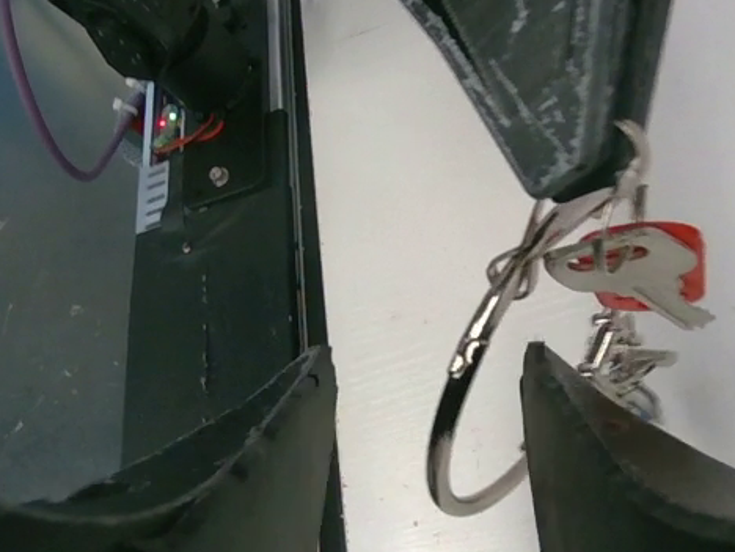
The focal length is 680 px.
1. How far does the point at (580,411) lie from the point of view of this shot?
Looks like 10.0 cm.
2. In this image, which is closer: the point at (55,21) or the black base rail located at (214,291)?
The black base rail located at (214,291) sits closer.
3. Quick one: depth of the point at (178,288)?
The depth is 48.3 cm.
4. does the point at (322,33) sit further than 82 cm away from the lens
no
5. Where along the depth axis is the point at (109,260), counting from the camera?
Approximately 52.5 cm.
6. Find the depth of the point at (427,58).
It's about 46.3 cm away.
